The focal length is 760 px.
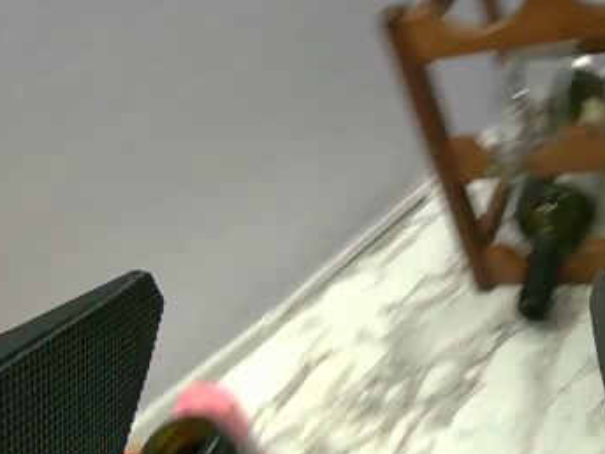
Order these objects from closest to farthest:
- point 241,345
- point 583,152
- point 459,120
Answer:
point 583,152 → point 241,345 → point 459,120

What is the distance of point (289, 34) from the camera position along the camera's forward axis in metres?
0.721

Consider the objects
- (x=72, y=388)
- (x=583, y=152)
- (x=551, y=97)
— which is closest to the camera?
(x=72, y=388)

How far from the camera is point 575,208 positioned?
625 millimetres

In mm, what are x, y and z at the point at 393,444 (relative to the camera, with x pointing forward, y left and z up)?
(576, -70, -163)

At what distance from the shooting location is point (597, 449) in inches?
19.54

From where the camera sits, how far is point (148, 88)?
65.6cm

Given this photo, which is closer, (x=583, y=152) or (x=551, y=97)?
(x=583, y=152)

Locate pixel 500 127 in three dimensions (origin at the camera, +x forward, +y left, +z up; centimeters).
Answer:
(58.2, -15.6, 7.8)

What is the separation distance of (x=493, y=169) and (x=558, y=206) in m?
0.087

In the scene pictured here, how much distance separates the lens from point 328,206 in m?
0.802

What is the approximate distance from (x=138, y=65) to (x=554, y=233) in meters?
0.373

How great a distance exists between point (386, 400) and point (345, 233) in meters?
0.249

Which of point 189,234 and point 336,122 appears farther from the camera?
point 336,122

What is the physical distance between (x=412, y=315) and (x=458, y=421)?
0.137m

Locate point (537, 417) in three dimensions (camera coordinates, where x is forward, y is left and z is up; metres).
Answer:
(0.536, -0.170, -0.138)

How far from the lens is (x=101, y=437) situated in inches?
5.05

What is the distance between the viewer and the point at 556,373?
56.2 cm

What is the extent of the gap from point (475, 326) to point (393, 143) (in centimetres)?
26.5

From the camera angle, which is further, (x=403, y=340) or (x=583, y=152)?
(x=403, y=340)

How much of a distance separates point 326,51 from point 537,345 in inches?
13.82

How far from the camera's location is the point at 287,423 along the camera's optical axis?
640 millimetres

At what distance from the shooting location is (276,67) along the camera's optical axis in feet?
2.373
